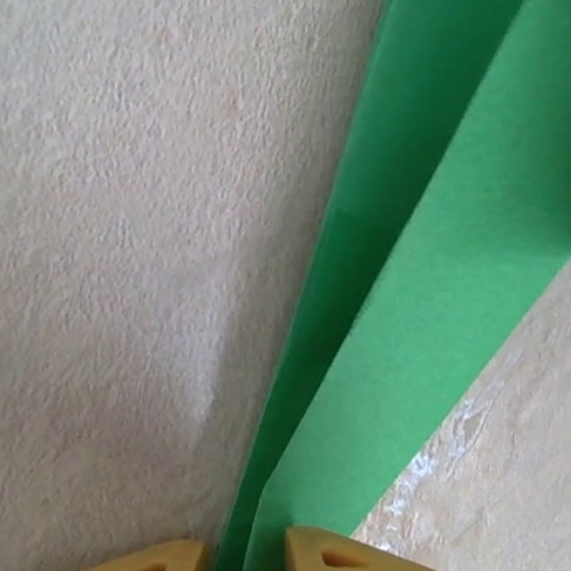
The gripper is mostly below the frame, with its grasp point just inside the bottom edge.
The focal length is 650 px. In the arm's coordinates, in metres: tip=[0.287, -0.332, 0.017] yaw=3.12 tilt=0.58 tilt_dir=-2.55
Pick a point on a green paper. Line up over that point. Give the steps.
Green paper: pixel (540, 47)
Spot straight below the gripper: (237, 557)
Error right in the picture ≈ 0.036 m
Error up in the picture ≈ 0.072 m
Picture right, in the arm's axes = (cos(yaw), sin(yaw)) = (cos(3.12), sin(3.12)) = (-1.000, 0.022)
Picture up, in the arm's axes = (-sin(yaw), cos(yaw)) = (-0.022, -1.000)
Move = error right × picture right + error up × picture up = 0.036 × (-1.000, 0.022) + 0.072 × (-0.022, -1.000) = (-0.038, -0.071) m
Goal = tip + move = (0.287, -0.332) + (-0.038, -0.071) = (0.249, -0.403) m
Distance to move = √((-0.038)² + (-0.071)²) = 0.081 m
Lined up before moving (within 0.02 m)? 0.081 ≥ 0.02, so no
